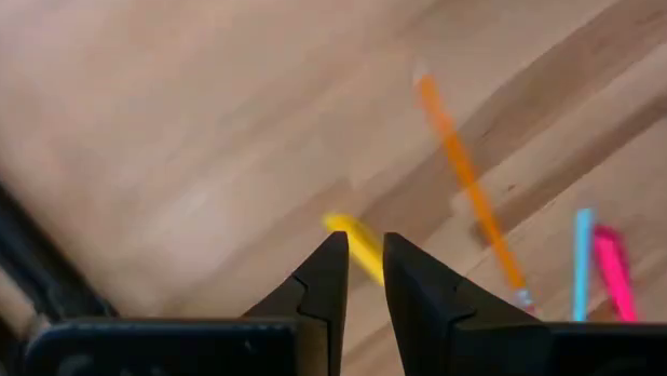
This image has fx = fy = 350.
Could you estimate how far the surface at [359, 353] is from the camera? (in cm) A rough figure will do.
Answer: 24 centimeters
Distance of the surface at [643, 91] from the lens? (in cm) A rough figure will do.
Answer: 24 centimeters
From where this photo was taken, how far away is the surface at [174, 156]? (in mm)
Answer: 219 millimeters
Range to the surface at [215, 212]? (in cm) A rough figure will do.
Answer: 22 centimeters
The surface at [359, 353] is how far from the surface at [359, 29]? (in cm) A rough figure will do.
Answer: 21 centimeters
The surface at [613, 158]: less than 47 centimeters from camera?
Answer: yes
